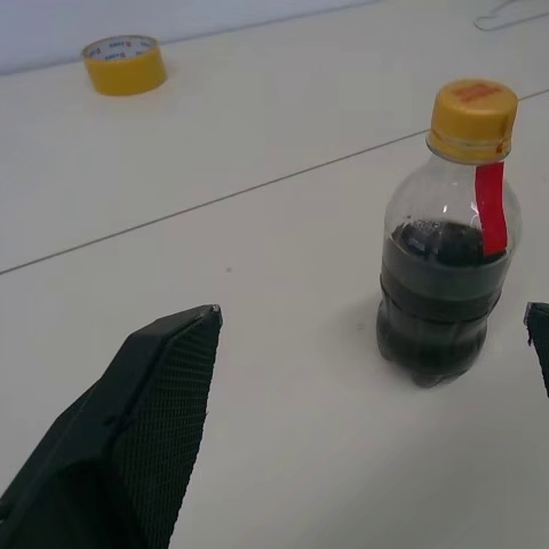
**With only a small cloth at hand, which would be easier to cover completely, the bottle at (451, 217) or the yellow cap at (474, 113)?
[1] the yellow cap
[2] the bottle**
1

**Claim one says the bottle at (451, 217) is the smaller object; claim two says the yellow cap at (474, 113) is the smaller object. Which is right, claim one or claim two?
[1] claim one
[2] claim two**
2

